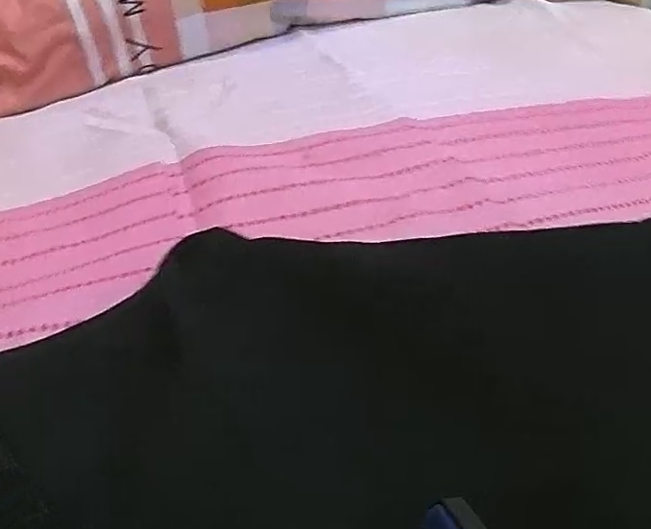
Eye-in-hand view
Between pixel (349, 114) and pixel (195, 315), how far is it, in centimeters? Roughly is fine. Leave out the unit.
20
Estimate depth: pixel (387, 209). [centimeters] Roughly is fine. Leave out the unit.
29
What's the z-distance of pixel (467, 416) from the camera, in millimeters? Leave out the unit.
186
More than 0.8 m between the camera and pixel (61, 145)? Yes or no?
no
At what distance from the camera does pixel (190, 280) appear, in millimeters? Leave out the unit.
220
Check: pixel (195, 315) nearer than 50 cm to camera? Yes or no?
yes
